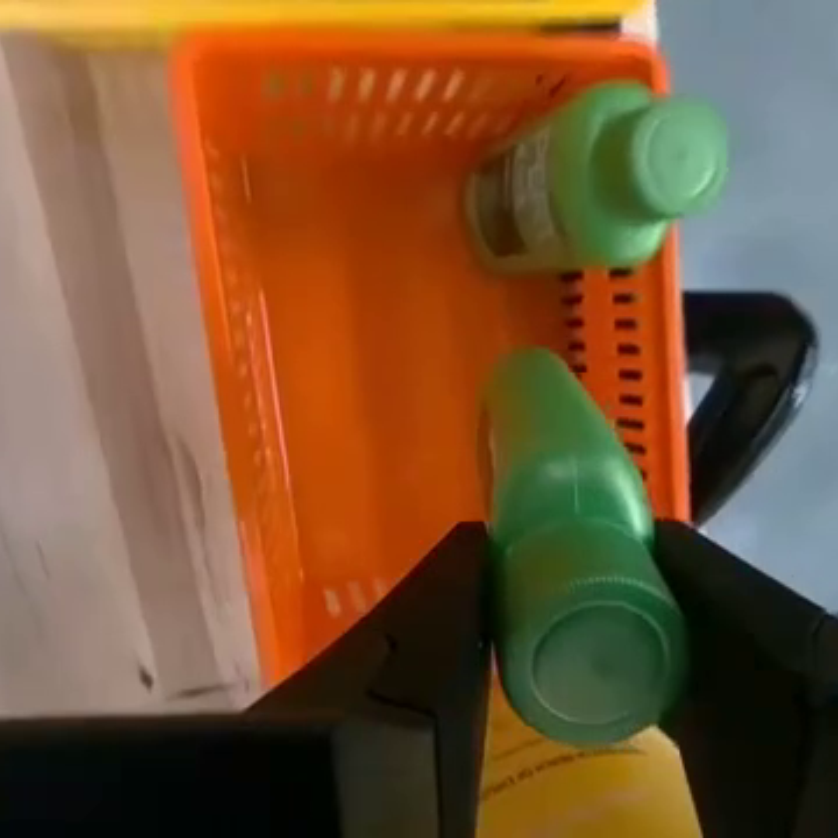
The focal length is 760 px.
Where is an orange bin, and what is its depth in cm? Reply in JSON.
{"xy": [341, 124], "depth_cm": 19.2}
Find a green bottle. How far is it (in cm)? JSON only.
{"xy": [583, 187], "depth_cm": 15.7}
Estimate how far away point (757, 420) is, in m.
0.225
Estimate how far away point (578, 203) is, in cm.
16.0
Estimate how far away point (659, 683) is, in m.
0.084
